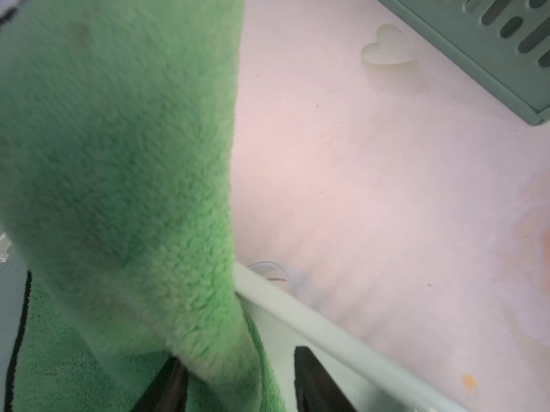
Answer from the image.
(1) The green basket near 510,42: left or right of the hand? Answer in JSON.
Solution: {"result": "right"}
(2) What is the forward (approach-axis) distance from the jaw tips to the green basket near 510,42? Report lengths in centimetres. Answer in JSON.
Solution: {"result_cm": 7.5}
